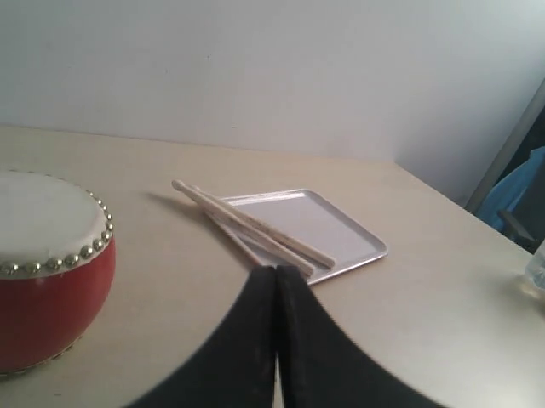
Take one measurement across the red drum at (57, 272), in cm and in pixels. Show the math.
True span ≈ 13.1 cm
Endpoints: (57, 178), (57, 354)
Apparent span = 354 - 178 = 176 px
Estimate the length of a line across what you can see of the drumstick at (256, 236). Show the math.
True span ≈ 22.6 cm
Endpoints: (172, 182), (313, 272)
Apparent span = sqrt((313 - 172)^2 + (272 - 182)^2) = 167 px
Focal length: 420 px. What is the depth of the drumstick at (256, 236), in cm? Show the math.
Depth = focal length * true span / apparent span = 420 * 22.6 / 167 = 56.8 cm
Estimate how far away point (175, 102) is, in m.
0.719
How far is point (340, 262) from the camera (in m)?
0.586
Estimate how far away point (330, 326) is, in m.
0.084
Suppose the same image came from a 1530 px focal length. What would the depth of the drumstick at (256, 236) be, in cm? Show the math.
Depth = focal length * true span / apparent span = 1530 * 22.6 / 167 = 207.1 cm
